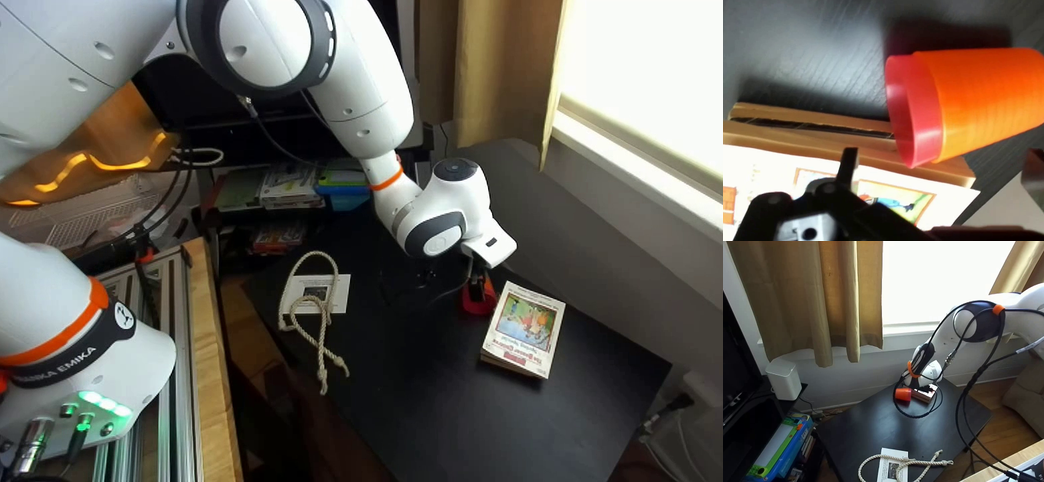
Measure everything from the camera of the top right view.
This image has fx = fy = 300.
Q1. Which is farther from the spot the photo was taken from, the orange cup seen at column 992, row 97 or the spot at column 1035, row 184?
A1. The orange cup seen at column 992, row 97.

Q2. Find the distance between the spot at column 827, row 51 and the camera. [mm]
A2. It's about 229 mm away.

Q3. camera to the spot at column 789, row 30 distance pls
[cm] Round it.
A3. Looks like 22 cm.

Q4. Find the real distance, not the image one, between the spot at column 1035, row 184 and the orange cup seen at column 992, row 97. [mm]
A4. The distance is about 62 mm.

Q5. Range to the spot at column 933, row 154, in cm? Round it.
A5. The camera is 19 cm from the spot at column 933, row 154.

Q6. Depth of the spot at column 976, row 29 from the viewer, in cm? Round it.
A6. It's about 23 cm away.

